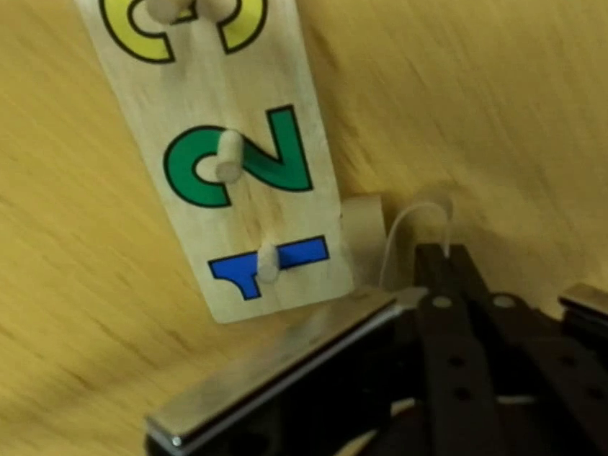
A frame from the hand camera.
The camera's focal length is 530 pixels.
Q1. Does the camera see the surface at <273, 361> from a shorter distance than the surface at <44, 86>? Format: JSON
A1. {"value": true}

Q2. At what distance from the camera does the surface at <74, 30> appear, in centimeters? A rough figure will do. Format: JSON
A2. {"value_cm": 15}

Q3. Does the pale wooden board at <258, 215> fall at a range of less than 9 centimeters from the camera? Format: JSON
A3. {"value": false}

